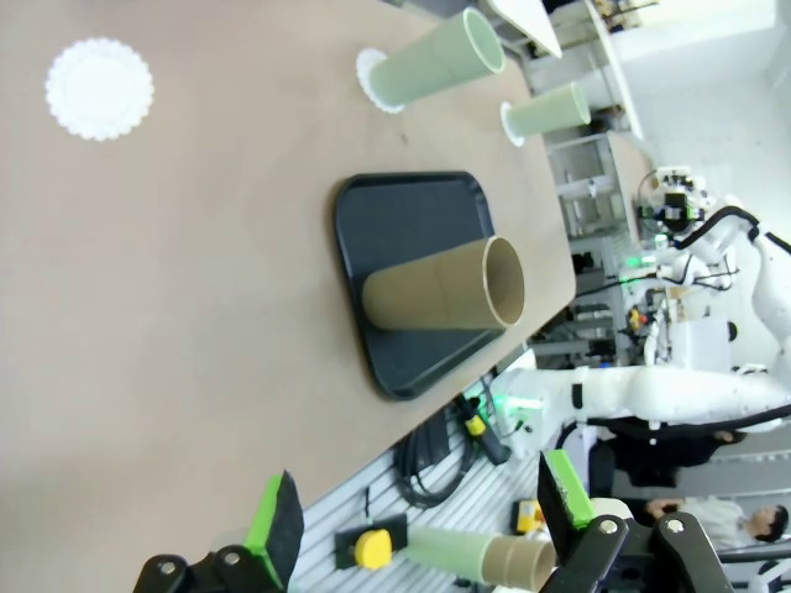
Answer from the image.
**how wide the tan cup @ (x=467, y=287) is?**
0.073 meters

